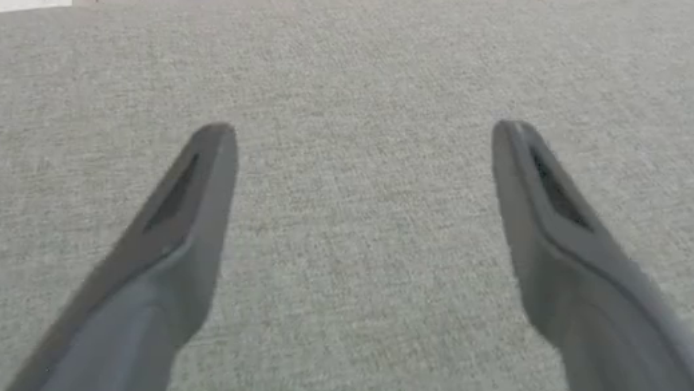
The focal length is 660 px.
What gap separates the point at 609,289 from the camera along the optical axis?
8.3 centimetres

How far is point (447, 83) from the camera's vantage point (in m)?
0.226

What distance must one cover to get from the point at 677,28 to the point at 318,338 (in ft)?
0.690

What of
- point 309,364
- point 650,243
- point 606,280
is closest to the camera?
point 606,280

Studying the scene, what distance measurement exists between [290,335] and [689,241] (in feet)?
0.362

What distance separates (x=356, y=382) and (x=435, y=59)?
131 mm

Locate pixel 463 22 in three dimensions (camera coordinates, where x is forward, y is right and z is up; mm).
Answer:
(259, 47, 70)

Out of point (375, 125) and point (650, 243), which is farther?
point (375, 125)

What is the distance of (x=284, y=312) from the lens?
0.514ft

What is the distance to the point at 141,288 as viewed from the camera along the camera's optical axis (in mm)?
80

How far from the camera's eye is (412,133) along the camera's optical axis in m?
0.204

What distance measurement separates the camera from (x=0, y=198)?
17.6 centimetres

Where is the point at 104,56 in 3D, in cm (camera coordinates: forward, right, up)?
(23.2, -8.8, 5.0)

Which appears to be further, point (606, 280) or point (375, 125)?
point (375, 125)

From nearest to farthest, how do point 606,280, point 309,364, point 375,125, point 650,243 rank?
point 606,280
point 309,364
point 650,243
point 375,125

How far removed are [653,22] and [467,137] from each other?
0.410 ft

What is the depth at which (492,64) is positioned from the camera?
237 millimetres

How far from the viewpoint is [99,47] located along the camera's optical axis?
0.236 m

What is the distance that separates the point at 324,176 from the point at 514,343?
0.068 m

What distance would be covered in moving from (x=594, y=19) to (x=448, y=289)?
0.162 meters

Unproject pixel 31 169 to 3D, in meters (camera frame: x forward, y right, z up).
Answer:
(0.185, -0.090, 0.008)

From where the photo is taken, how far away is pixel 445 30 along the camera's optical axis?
25.3 cm

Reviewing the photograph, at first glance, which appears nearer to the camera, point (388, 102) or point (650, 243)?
point (650, 243)
